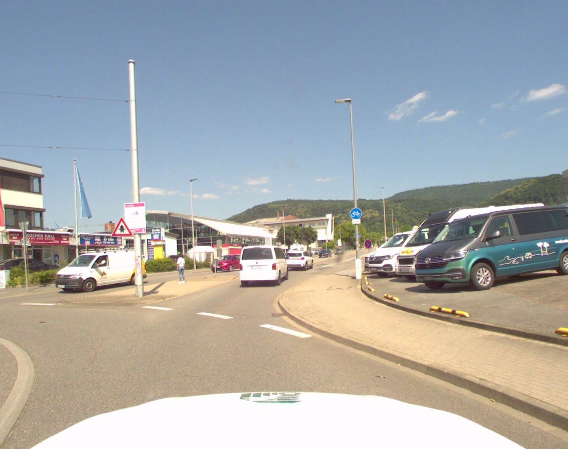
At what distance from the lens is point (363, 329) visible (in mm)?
6834

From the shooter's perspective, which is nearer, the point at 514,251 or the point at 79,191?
the point at 514,251

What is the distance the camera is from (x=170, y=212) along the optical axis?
6770 centimetres

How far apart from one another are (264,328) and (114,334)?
3182 millimetres

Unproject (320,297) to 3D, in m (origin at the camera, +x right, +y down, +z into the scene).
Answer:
(1.10, 2.33, 11.79)

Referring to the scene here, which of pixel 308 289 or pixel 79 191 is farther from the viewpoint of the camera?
pixel 79 191

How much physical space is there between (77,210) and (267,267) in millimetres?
15650

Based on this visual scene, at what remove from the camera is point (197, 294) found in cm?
1568

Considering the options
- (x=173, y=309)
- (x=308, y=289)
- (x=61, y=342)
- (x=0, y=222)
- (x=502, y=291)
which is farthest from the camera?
(x=0, y=222)

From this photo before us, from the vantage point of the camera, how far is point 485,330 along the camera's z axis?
6.15 metres

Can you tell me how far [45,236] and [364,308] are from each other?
115ft

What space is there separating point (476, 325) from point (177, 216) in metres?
66.2

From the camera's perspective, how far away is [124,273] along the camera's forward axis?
19717mm

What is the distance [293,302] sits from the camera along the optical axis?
1105 centimetres

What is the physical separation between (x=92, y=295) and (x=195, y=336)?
12.2 meters

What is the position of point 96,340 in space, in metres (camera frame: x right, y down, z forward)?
(-3.67, 2.23, 6.93)

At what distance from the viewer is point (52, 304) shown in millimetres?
14573

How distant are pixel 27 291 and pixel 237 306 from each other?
14117mm

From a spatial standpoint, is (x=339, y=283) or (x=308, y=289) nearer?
(x=308, y=289)

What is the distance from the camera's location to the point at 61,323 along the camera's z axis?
9.07 metres

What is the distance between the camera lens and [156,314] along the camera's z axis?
1023 cm

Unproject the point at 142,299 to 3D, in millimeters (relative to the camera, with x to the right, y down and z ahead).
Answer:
(-5392, 2813, 13648)

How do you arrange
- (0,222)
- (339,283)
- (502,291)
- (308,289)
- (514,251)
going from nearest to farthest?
(502,291)
(514,251)
(308,289)
(339,283)
(0,222)
